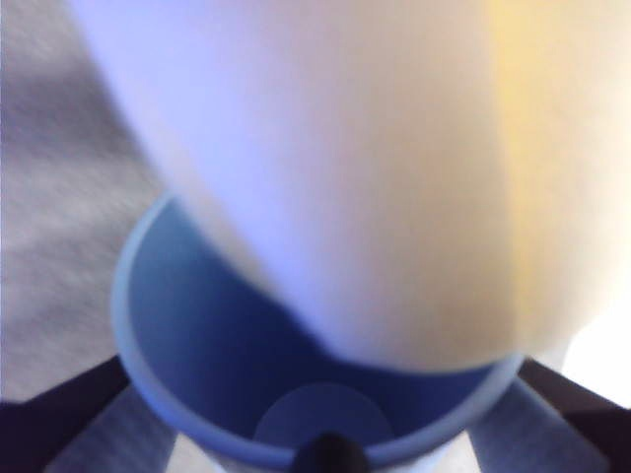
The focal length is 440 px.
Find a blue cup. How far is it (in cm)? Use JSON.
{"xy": [218, 359], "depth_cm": 11.8}
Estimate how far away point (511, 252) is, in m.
0.099
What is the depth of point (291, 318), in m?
0.141
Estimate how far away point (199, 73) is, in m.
0.093
